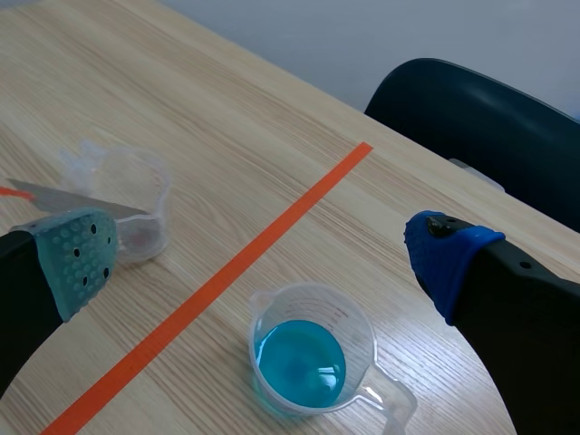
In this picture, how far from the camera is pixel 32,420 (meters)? About 0.272 m.
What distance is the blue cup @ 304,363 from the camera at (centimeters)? About 31.7 cm.
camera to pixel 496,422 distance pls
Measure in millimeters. About 320 mm.
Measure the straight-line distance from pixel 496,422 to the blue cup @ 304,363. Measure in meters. About 0.185 m.
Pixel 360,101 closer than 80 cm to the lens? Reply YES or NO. NO.
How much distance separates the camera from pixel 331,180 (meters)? About 0.477 m.
